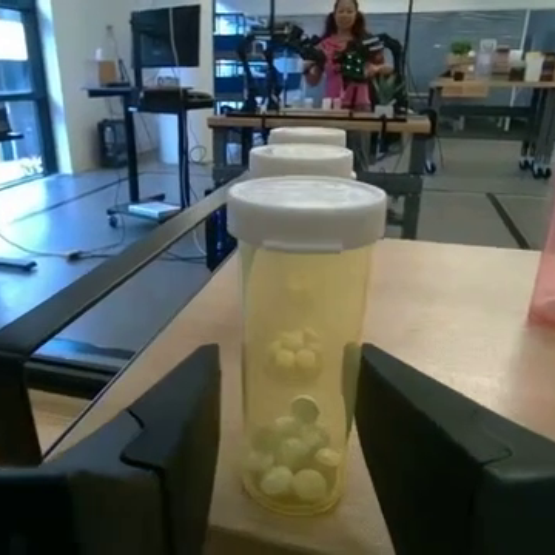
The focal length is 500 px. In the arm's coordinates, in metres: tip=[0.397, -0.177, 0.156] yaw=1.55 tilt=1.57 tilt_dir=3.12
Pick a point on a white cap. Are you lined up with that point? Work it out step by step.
White cap: at (307, 216)
Going straight down, the gripper lands at: (294, 362)
Offset right in the image ~ 0.000 m
Offset up in the image ~ -0.020 m (measured parallel to the ground, though from here the point appears above the landing spot)
Image right, in the arm's axes = (cos(yaw), sin(yaw)) = (cos(1.55), sin(1.55)) = (0.021, 1.000)
Image up, in the arm's axes = (-sin(yaw), cos(yaw)) = (-1.000, 0.021)
Move = offset right * image right + offset up * image up = 0.000 * (0.021, 1.000) + (-0.020) * (-1.000, 0.021) = (0.020, 0.000) m
New position = tip + move = (0.397, -0.177) + (0.020, 0.000) = (0.417, -0.177) m
Length of the move = sqrt(0.020**2 + 0.000**2) = 0.02000 m
Lined up (within 0.02 m)? 0.02000 >= 0.02, so no
